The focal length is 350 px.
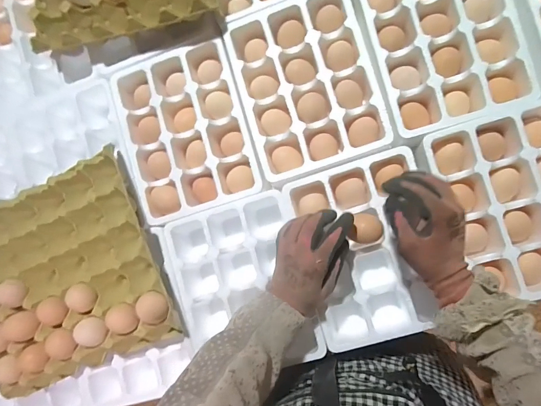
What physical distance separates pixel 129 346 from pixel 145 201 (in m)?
0.208

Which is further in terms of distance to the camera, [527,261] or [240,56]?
[240,56]

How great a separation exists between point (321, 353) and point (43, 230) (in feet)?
1.414

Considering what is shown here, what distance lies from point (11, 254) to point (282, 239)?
429mm

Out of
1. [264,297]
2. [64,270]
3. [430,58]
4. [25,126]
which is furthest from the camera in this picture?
[25,126]

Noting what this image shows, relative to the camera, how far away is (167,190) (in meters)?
0.548

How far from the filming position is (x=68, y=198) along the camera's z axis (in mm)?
530

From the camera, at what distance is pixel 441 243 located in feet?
1.141

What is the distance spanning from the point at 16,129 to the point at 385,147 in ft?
1.864

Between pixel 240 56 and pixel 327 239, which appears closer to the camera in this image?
pixel 327 239

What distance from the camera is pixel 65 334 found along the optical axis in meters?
0.494

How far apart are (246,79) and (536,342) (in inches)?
18.88

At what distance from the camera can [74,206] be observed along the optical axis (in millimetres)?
510

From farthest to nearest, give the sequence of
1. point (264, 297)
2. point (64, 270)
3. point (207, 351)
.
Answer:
1. point (64, 270)
2. point (264, 297)
3. point (207, 351)

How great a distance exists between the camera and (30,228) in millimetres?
521

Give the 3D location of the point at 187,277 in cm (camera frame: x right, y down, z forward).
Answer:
(-12.2, 11.3, 52.6)

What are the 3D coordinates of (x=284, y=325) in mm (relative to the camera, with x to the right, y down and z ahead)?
(17, 141, 390)

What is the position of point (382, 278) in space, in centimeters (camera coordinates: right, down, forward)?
(16.9, 11.5, 50.9)

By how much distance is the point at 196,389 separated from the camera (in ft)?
1.087

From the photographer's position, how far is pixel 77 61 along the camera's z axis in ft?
1.931

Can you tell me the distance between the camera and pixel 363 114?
1.647ft

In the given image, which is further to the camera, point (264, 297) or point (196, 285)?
point (196, 285)

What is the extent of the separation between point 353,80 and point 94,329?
1.653 feet
